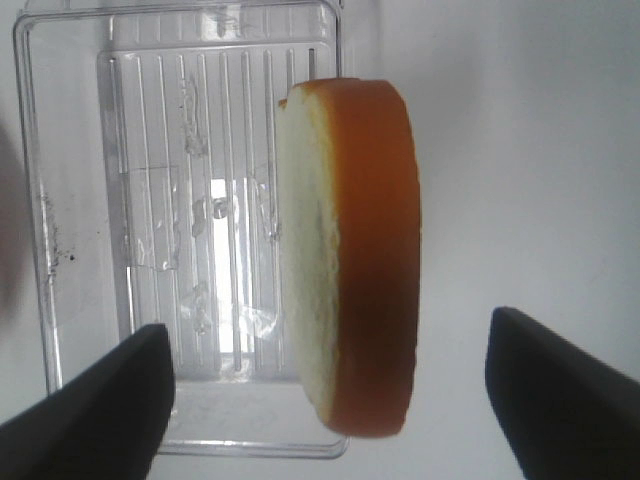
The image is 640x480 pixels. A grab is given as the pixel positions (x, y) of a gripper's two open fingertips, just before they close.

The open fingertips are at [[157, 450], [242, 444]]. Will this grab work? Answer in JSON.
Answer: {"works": true}

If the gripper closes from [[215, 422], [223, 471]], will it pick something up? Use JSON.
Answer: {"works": true}

